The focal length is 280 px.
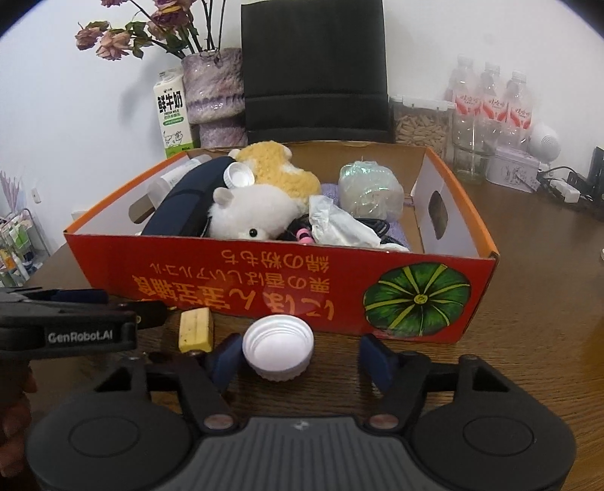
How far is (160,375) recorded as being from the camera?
7.8 cm

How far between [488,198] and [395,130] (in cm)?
19.2

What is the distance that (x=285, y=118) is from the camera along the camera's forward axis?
44.0 centimetres

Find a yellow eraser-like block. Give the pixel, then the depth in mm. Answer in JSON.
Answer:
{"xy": [195, 329], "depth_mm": 172}

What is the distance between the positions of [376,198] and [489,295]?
0.426ft

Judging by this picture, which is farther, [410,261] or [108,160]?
[108,160]

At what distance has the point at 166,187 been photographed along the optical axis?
0.27 m

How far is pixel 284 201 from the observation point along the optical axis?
0.760 feet

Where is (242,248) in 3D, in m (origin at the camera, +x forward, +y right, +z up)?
(0.143, -0.032, 0.012)

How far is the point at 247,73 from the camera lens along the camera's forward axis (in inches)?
15.73

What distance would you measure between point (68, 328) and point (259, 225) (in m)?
0.16

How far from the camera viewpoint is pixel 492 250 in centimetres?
11.9

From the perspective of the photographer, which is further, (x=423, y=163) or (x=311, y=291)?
(x=423, y=163)

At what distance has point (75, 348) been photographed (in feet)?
0.33

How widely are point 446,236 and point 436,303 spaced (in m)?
0.08

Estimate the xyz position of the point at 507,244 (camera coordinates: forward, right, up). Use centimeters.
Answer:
(24.6, 22.2, 3.1)

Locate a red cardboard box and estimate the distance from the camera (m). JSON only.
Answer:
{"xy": [188, 271], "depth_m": 0.166}

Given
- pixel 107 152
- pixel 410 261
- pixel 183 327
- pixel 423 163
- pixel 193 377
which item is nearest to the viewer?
pixel 193 377

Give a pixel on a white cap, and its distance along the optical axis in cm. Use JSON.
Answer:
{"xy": [278, 346], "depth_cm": 14.6}

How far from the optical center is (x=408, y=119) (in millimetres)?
393
